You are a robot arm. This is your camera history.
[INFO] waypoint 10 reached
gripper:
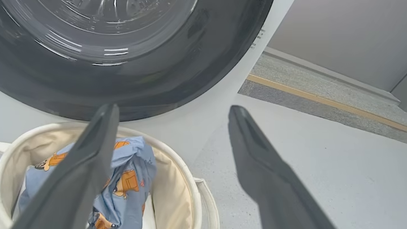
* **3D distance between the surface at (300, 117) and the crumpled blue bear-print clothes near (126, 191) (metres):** 1.06
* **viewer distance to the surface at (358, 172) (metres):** 1.15
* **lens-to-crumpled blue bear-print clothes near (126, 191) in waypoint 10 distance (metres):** 0.45
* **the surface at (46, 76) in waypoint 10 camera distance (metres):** 0.40
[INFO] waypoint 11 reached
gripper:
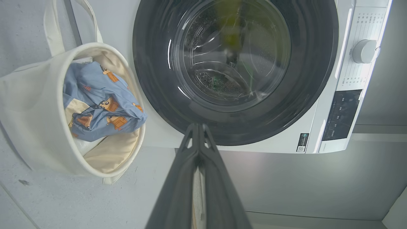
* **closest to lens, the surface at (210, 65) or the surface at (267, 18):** surface at (267, 18)
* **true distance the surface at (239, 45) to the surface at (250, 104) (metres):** 0.16
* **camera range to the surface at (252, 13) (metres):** 0.37
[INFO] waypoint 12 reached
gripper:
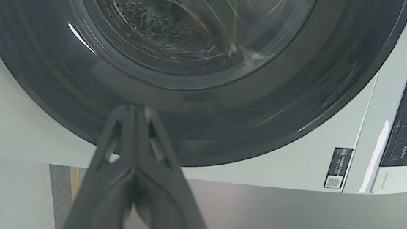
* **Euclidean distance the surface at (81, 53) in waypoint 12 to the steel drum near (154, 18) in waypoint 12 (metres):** 0.10
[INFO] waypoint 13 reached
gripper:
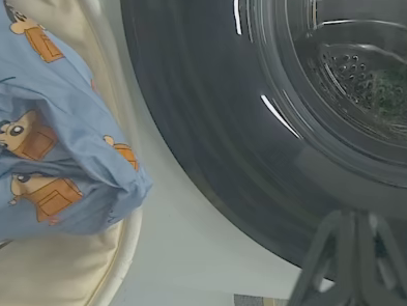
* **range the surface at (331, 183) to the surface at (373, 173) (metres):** 0.04
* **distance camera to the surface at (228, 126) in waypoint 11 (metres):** 0.44
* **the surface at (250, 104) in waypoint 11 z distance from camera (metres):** 0.43
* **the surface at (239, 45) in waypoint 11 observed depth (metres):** 0.42
